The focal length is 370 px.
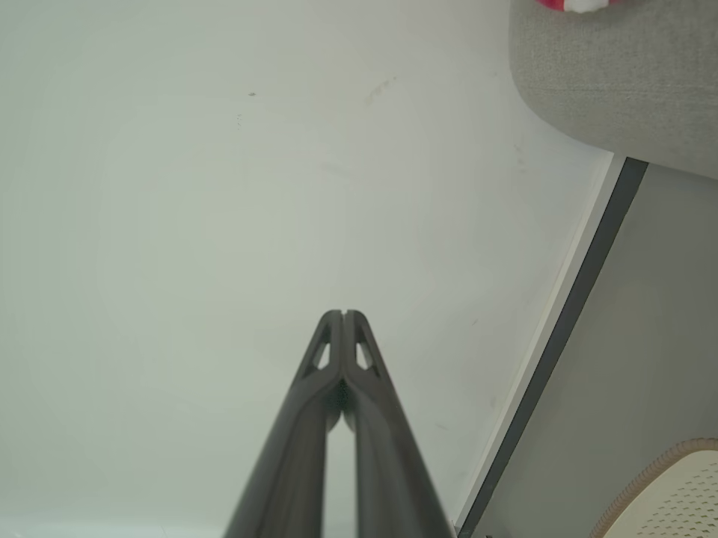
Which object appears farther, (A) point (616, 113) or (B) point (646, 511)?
(B) point (646, 511)

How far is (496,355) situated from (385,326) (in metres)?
0.23

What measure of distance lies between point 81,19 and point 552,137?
63.1cm

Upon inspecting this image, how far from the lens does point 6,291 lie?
0.56m

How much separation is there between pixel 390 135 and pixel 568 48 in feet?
0.92

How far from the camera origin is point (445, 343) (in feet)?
2.20

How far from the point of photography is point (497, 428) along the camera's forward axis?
76.9cm

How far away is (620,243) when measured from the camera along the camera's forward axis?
0.62 m

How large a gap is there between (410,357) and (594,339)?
328 mm

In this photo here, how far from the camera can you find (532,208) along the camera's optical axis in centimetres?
57.7

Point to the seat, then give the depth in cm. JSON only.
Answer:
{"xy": [678, 83], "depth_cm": 18.7}

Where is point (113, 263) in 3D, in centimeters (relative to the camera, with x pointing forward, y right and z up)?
(56.1, -39.2, 1.0)

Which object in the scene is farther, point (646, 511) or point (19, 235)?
point (19, 235)

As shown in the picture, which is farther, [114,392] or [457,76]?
[114,392]

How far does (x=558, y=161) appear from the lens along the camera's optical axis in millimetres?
550

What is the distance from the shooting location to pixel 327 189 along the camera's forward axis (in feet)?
1.78

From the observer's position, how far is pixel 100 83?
1.520 ft

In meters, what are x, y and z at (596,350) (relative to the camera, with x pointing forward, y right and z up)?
(0.636, 0.419, -0.144)
